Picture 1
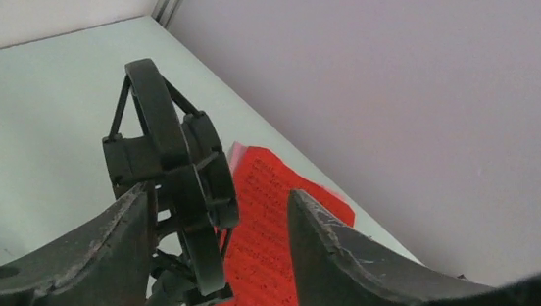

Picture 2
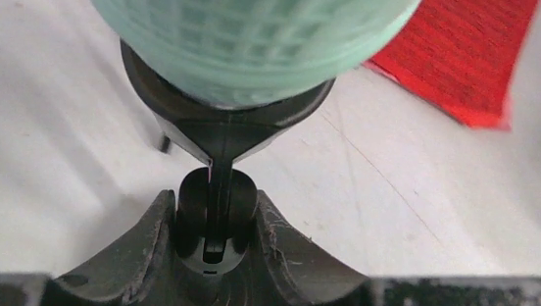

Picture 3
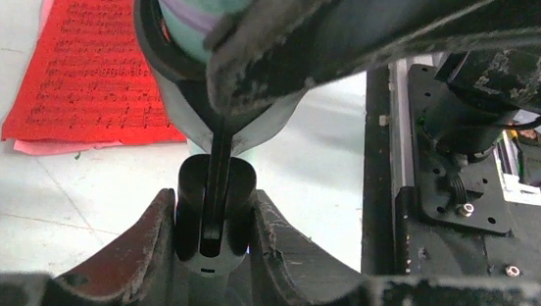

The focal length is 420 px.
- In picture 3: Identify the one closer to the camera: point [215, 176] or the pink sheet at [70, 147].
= point [215, 176]
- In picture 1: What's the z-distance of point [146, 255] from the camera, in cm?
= 13.6
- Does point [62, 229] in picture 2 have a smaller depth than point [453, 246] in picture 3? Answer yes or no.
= Yes.
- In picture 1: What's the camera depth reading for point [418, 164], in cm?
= 72.0
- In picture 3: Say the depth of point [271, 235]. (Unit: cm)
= 10.0
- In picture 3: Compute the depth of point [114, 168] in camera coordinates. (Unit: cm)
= 35.4
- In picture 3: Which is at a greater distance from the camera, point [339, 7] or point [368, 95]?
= point [368, 95]
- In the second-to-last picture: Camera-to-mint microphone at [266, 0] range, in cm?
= 5.4
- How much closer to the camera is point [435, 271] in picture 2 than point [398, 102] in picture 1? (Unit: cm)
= 35.4
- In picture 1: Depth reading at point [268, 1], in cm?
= 70.2
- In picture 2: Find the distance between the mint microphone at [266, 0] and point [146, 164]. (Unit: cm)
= 25.9
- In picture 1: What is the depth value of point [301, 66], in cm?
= 72.8
